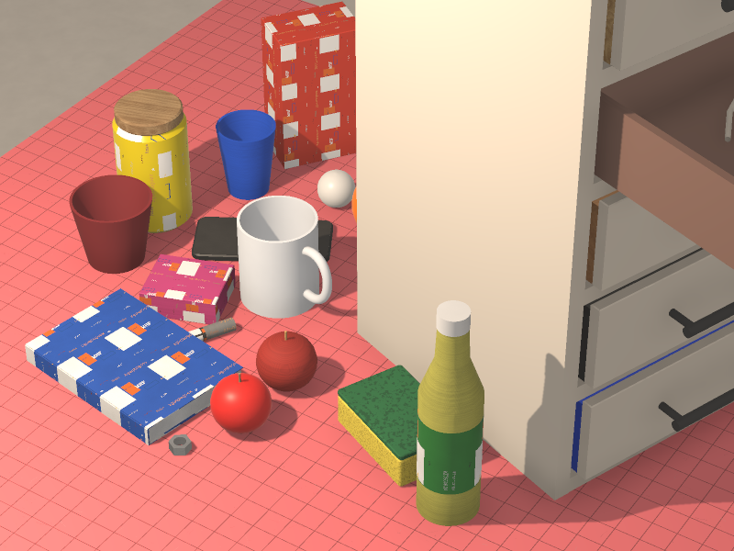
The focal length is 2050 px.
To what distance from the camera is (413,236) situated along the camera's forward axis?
6.432 feet

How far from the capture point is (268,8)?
2.657 metres

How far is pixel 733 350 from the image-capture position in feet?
6.454

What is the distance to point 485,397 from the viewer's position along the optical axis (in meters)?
1.961

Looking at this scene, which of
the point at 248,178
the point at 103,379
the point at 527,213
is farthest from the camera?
the point at 248,178

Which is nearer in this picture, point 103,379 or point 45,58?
point 103,379

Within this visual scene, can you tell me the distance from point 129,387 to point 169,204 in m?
0.287

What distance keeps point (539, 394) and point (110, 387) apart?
1.434ft

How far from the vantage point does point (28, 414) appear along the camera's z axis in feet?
6.648

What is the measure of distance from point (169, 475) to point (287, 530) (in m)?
0.138

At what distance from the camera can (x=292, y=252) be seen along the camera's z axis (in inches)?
82.60

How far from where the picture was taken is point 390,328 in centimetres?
206.5

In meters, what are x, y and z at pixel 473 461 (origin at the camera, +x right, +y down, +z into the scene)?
(0.097, 0.169, 1.863)

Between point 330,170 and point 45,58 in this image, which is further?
point 45,58

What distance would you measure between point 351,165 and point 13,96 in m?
1.796

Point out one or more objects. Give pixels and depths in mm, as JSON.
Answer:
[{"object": "mug", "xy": [281, 257], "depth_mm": 2098}]

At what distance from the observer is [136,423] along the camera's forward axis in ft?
6.520

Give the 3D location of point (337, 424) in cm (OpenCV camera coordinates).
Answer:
(-2.9, 14.7, 201.3)
